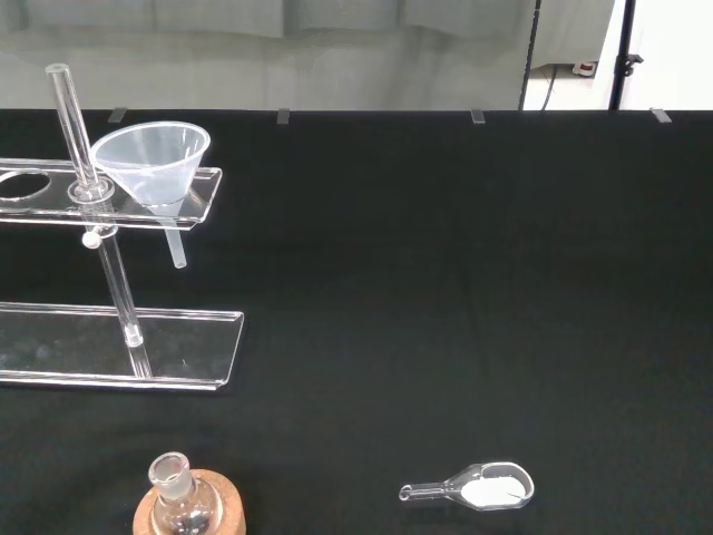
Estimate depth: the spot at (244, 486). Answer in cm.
Approximately 55.4 cm
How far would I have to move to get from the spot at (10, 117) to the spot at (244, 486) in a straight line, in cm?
Approximately 74.6 cm
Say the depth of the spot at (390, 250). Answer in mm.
Approximately 795 mm
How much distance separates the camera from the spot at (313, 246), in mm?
Approximately 797 mm
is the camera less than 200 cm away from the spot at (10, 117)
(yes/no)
Yes
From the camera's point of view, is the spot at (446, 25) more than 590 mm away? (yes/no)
Yes
